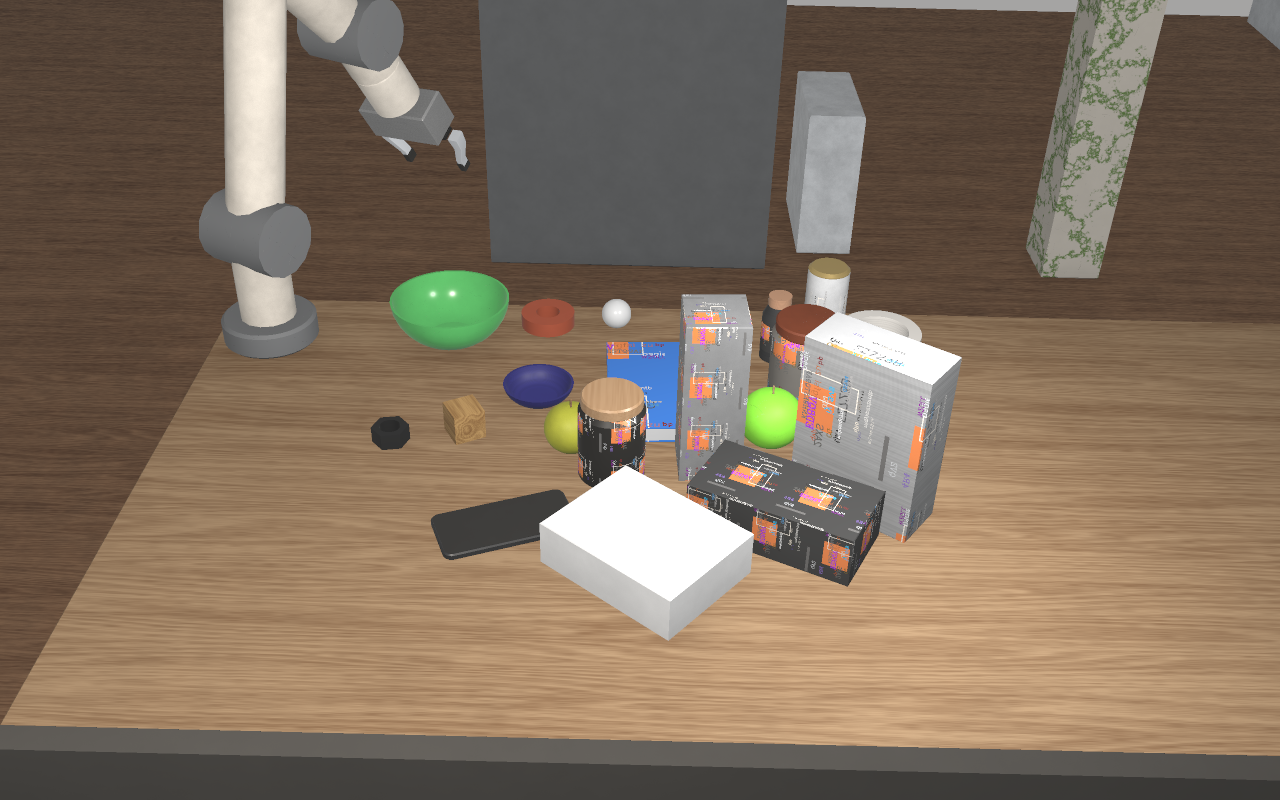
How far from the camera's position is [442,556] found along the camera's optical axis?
132.7cm

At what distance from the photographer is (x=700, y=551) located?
126.1 cm

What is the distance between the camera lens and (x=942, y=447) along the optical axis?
1346 mm

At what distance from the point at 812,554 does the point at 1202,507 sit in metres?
0.472

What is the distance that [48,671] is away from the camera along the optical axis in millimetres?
1181

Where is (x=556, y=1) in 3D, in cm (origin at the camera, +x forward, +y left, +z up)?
(322.2, 21.3, 101.5)

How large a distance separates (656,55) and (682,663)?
2.385 m

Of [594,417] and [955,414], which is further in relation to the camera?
[955,414]

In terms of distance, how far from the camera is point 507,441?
150.0cm

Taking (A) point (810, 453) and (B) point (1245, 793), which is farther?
(A) point (810, 453)

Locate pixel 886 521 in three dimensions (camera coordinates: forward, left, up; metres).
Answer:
(1.361, -0.265, -0.131)

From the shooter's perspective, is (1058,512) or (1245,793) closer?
(1245,793)

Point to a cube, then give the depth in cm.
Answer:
[464, 419], 147.8 cm

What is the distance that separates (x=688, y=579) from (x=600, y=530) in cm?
11.3

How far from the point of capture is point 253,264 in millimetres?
1566

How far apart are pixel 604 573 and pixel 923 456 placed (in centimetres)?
35.0

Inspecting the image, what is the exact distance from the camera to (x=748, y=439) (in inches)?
58.50

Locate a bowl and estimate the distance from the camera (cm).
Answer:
(450, 308), 173.2 cm

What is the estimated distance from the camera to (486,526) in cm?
135.6
